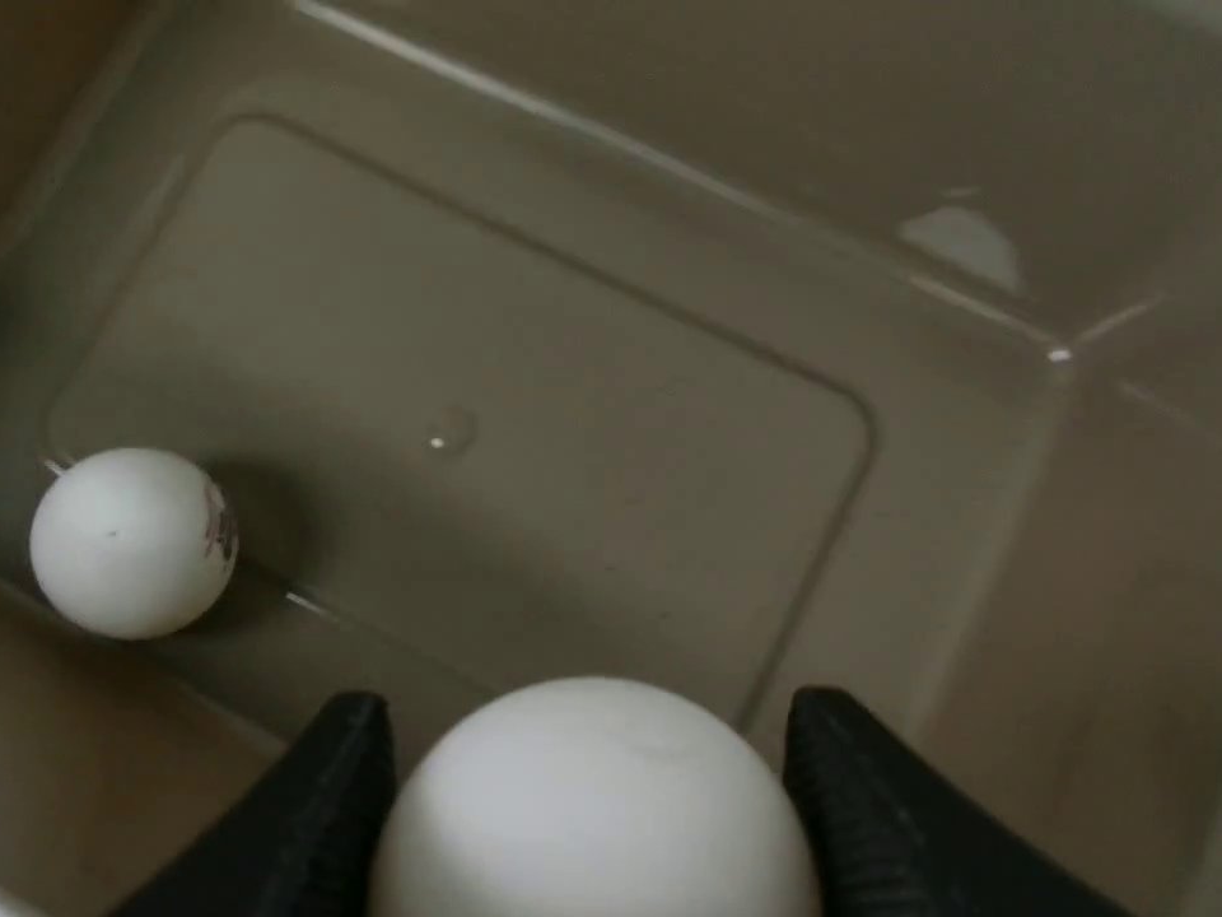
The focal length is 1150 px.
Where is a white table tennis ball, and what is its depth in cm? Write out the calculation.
Pixel: (135, 545)
Opposite edges: (91, 456), (173, 630)
Apparent size = sqrt((173 - 91)**2 + (630 - 456)**2) = 192 px
Physical size ~ 4.0 cm
Depth = focal length * physical size / apparent size = 1150 * 4.0 / 192 = 24.0 cm
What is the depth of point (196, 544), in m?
0.238
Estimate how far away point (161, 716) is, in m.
0.249
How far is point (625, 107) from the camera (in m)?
0.273
